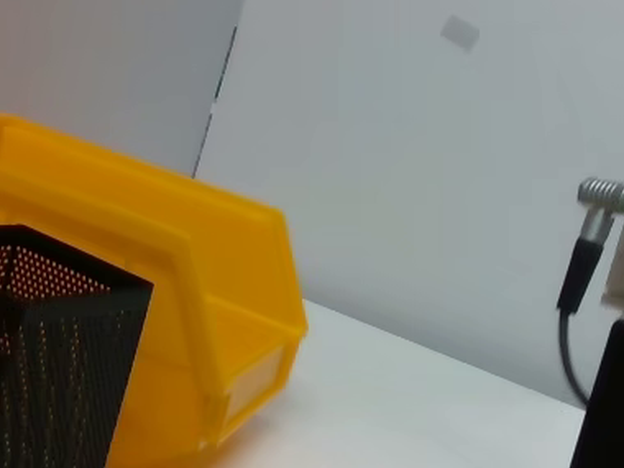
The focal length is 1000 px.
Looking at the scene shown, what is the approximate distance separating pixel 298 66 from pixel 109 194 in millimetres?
357

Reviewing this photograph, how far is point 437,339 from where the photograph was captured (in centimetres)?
89.7

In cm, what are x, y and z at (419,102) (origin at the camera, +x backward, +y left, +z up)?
(-87.6, -9.4, 11.5)

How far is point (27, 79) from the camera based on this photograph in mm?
663

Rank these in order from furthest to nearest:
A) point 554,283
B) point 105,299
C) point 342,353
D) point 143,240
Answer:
point 554,283, point 342,353, point 143,240, point 105,299

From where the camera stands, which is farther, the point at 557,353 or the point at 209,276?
the point at 557,353

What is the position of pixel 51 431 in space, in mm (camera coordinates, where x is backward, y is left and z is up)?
(-359, 93, -71)

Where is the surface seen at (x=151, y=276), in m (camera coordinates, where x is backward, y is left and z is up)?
(-0.446, 0.071, -0.019)

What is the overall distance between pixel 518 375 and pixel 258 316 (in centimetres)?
38.5

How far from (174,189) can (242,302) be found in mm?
76

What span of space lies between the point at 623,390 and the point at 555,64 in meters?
0.597

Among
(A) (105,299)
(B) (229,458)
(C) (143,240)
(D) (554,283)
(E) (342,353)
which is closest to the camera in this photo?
(A) (105,299)

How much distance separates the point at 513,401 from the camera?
0.772m

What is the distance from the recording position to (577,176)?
84.9 cm

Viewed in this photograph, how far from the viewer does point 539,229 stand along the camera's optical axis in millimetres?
863

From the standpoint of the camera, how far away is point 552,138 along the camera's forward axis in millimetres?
851

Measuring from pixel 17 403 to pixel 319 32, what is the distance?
0.610 m

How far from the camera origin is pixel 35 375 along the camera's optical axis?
341 mm

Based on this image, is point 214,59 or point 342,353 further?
point 214,59

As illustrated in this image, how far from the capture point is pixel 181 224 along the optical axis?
1.882ft

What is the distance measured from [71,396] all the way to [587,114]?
23.47 inches

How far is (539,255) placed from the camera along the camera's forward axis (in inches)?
34.07

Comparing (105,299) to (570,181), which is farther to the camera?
(570,181)
